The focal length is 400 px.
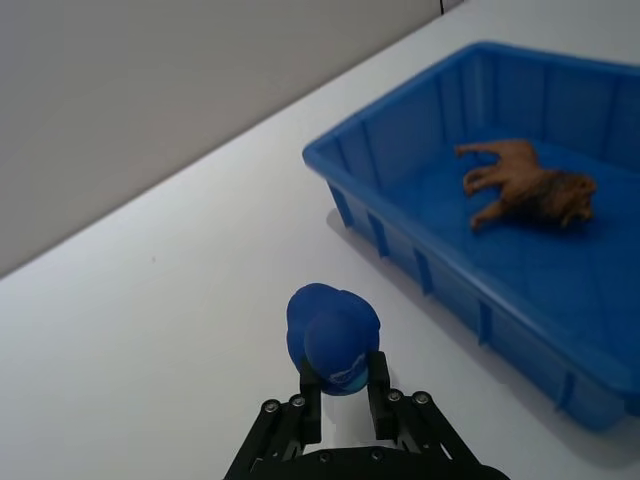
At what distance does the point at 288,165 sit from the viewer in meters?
0.408

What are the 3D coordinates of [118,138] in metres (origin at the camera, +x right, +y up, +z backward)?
(-0.225, 0.106, -0.434)

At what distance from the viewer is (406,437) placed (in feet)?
0.456

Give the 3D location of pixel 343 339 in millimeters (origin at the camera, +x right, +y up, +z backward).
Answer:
(9, -42, -155)

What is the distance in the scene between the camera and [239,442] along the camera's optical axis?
0.710 feet

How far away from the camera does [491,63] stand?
0.303m

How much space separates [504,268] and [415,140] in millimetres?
130

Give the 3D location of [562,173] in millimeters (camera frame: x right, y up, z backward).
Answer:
(144, 36, -234)

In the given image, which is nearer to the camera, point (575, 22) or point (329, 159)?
point (329, 159)

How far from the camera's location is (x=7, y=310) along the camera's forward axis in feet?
1.255

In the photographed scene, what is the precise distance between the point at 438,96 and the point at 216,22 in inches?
10.66

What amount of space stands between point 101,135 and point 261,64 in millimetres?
200

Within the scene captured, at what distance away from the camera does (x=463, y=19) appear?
53.3 centimetres

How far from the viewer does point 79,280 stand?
14.94 inches

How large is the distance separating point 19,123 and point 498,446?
477 millimetres

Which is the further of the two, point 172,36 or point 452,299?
point 172,36

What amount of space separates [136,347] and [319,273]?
0.148 meters

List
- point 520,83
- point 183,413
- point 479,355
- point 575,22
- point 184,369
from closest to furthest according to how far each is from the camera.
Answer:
point 479,355 < point 183,413 < point 184,369 < point 520,83 < point 575,22

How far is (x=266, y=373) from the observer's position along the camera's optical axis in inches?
9.54

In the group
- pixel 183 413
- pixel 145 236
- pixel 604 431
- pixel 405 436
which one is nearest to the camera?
pixel 405 436

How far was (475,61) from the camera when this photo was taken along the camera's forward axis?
30.8cm

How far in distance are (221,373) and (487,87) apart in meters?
0.295

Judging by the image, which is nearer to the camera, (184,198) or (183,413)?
(183,413)
